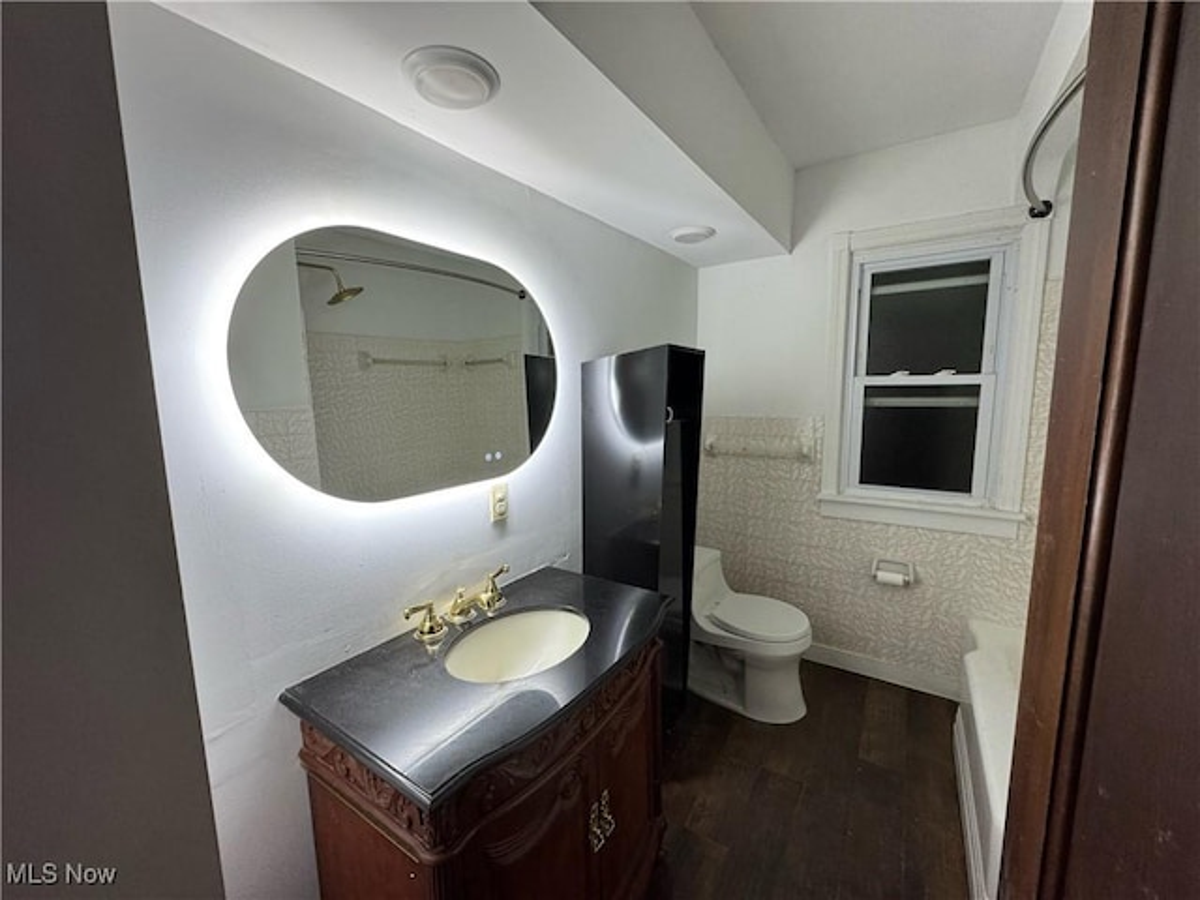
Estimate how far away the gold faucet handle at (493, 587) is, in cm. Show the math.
Endpoints: (508, 565), (483, 613)
Real size ≈ 16.0 cm
Size in the image = √((508 − 483)² + (613 − 565)²) = 54 px
Focal length ≈ 460 px
Depth = focal length × real size ÷ size in the image = 460 × 16.0 ÷ 54 = 136.3 cm
